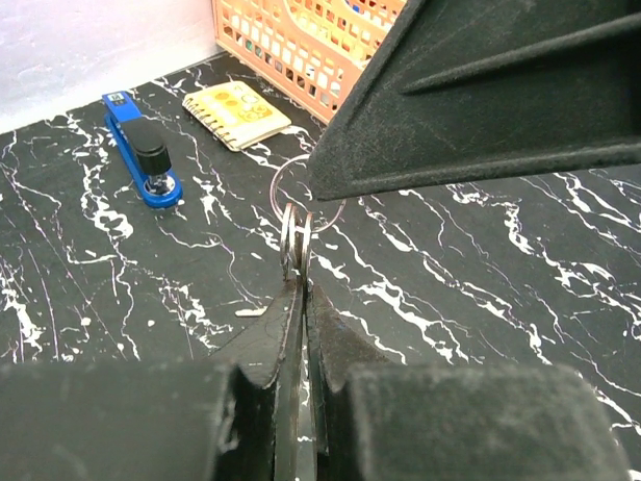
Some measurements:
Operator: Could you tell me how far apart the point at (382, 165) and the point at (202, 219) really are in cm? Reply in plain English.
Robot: approx 30.1 cm
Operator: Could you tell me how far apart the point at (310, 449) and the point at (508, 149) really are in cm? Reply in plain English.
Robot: The distance is about 24.6 cm.
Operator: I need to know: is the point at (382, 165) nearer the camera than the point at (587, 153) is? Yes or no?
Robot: No
